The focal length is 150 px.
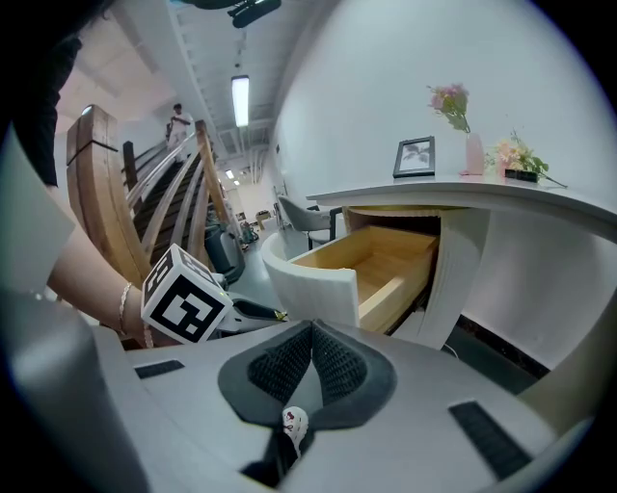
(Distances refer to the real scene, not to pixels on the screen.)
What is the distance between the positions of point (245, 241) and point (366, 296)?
3.537 metres

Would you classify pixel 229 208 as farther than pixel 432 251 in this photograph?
Yes

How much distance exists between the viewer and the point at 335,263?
0.398 meters

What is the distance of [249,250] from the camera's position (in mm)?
2965

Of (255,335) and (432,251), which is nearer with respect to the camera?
(255,335)

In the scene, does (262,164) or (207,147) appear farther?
(262,164)

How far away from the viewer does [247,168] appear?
403.3cm

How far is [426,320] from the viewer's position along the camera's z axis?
0.276 metres

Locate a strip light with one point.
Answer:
(241, 99)

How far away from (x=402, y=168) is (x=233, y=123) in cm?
351.1

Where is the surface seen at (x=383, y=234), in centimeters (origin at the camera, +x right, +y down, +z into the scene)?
(20.3, -3.1, 38.7)

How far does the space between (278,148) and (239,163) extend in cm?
202.7

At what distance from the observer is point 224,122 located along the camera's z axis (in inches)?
83.88

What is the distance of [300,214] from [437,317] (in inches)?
34.11

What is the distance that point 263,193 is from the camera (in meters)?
4.434

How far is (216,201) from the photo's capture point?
2074mm

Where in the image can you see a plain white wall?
(365, 86)

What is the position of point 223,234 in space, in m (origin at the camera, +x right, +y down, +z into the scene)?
(-1.110, -0.137, 1.673)

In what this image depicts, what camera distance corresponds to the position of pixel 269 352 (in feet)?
0.211
